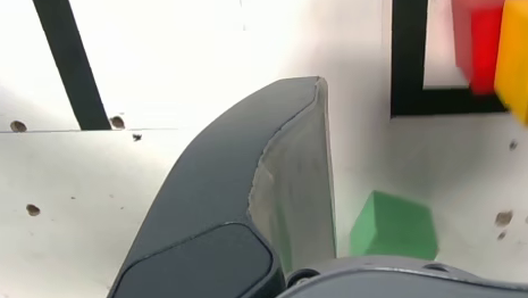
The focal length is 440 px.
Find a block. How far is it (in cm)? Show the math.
Pixel: (393, 224)
Edge pixels: (355, 222), (434, 227)
Size in pixels = √((434 − 355)² + (227 − 222)²) = 79 px
Actual size ≈ 5.0 cm
Depth = focal length × actual size ÷ size in pixels = 440 × 5.0 ÷ 79 = 27.8 cm
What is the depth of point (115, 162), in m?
0.283
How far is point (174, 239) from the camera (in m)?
0.074
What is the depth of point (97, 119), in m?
0.268
